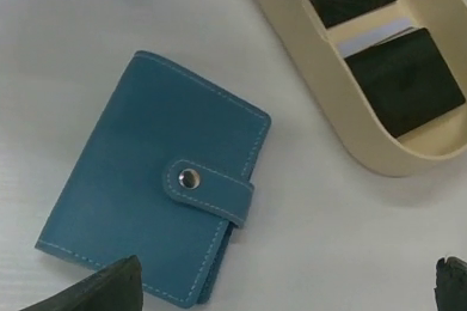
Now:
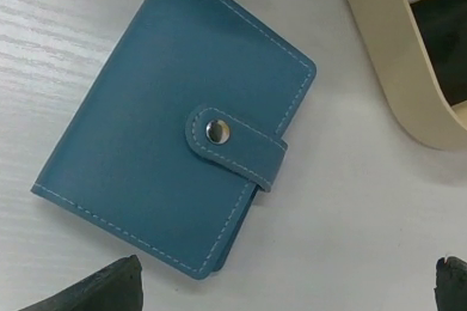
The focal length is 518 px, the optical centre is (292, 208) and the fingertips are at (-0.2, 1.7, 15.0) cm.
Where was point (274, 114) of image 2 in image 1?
[238, 160]
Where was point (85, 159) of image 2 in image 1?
[79, 214]
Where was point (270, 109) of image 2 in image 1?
[234, 156]
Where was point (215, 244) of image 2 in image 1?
[198, 276]
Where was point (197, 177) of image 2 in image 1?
[176, 220]
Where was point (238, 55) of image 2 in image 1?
[201, 115]
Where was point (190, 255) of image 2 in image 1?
[176, 287]
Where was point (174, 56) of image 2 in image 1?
[147, 122]
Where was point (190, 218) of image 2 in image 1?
[173, 255]
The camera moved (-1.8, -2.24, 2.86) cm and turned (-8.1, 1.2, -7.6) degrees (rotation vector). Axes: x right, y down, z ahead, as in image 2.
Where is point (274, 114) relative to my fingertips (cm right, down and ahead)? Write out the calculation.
Match in image 1: (238, 160)
Lens distortion: small
Corrected for the turn = (238, 160) rotated by (8.1, -1.2, 7.6) degrees = (238, 77)
Disparity in y = 77 - 114 = -37 px
Pixels from centre = 77 - 208 = -131 px
Depth = (focal length · move down - pixels from centre · move ahead) / disparity = (518 · (-2.24) - (-131) · 2.86) / (-37) = (-1160.32 - (-374.66)) / (-37) = -785.66 / (-37) = 21.2 cm
Right of the camera = (x - centre x) · depth / focal length = (274 - 292) · 21.2 / 518 = -0.7 cm
Down from the camera = (y - centre y) · depth / focal length = (114 - 208) · 21.2 / 518 = -3.8 cm
Offset = (right, down, depth) - fingertips = (-0.7, -3.8, 21.2) - (-0.2, 1.7, 15.0) = (-0.5, -5.5, 6.2) cm
Between the fingers? no
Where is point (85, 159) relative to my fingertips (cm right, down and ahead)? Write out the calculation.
Match in image 1: (79, 214)
Lens distortion: small
Corrected for the turn = (79, 214) rotated by (8.1, -1.2, 7.6) degrees = (70, 111)
Disparity in y = 111 - 159 = -48 px
Pixels from centre = 111 - 208 = -97 px
Depth = (focal length · move down - pixels from centre · move ahead) / disparity = (518 · (-2.24) - (-97) · 2.86) / (-48) = (-1160.32 - (-277.42)) / (-48) = -882.9 / (-48) = 18.4 cm
Right of the camera = (x - centre x) · depth / focal length = (85 - 292) · 18.4 / 518 = -7.4 cm
Down from the camera = (y - centre y) · depth / focal length = (159 - 208) · 18.4 / 518 = -1.7 cm
Offset = (right, down, depth) - fingertips = (-7.4, -1.7, 18.4) - (-0.2, 1.7, 15.0) = (-7.2, -3.4, 3.4) cm
Between the fingers? no
